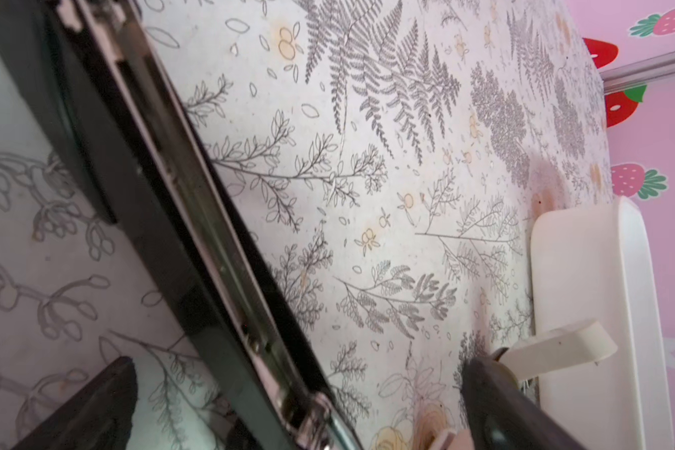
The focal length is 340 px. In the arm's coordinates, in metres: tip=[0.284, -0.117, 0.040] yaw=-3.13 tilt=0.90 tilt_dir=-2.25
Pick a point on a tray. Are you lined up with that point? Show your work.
Tray: at (589, 274)
Spot straight below the gripper: (236, 349)
Offset right in the picture: about 0.284 m
Offset up in the picture: about 0.015 m
Picture right, in the arm's axes = (cos(yaw), sin(yaw)) = (cos(-3.13), sin(-3.13)) = (-1.000, -0.012)
Picture up, in the arm's axes = (-sin(yaw), cos(yaw)) = (0.012, -1.000)
Move = offset right * picture right + offset up * picture up = 0.284 * (-1.000, -0.012) + 0.015 * (0.012, -1.000) = (-0.284, -0.018) m
New position = tip + move = (0.284, -0.117) + (-0.284, -0.018) = (0.000, -0.135) m
Length of the move = sqrt((-0.284)^2 + (-0.018)^2) = 0.285 m
Lined up (within 0.02 m)? 0.285 >= 0.02, so no
